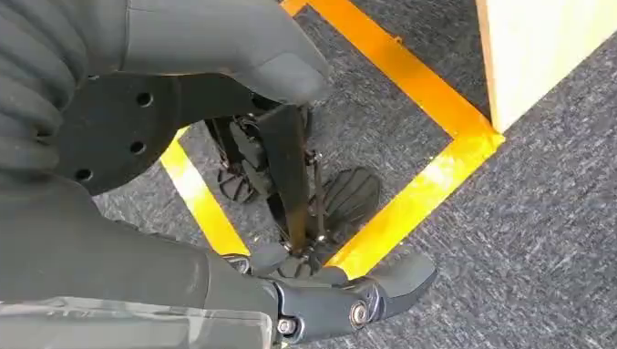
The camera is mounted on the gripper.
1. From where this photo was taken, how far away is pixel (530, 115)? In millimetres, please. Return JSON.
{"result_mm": 626}
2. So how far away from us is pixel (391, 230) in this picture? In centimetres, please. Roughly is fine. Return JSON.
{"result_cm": 68}
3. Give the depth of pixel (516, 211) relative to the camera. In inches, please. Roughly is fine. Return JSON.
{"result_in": 24}
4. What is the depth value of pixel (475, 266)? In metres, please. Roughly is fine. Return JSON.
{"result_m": 0.60}
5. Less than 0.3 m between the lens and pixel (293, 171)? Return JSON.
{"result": false}
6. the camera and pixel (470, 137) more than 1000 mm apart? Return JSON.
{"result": false}
